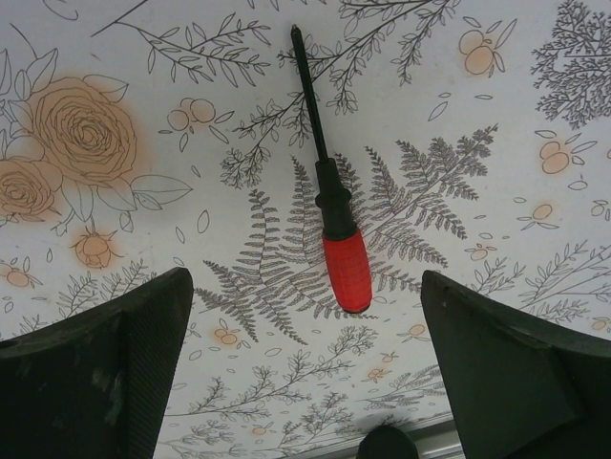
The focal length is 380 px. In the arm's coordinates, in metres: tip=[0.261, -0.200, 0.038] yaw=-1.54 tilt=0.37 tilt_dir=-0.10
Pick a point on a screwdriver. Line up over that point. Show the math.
Screwdriver: at (342, 238)
Spot straight below the gripper: (302, 239)
Gap right in the picture ≈ 0.016 m
Gap up in the picture ≈ 0.010 m
Picture right, in the arm's axes = (cos(yaw), sin(yaw)) = (cos(-1.54), sin(-1.54)) = (0.031, -1.000)
Picture up, in the arm's axes = (-sin(yaw), cos(yaw)) = (1.000, 0.031)
Move = gap right * picture right + gap up * picture up = 0.016 * (0.031, -1.000) + 0.010 * (1.000, 0.031) = (0.010, -0.016) m
New position = tip + move = (0.261, -0.200) + (0.010, -0.016) = (0.271, -0.216) m
Distance to move = sqrt(0.010^2 + (-0.016)^2) = 0.019 m
Lined up before the move (within 0.02 m)? 0.019 < 0.02, so yes
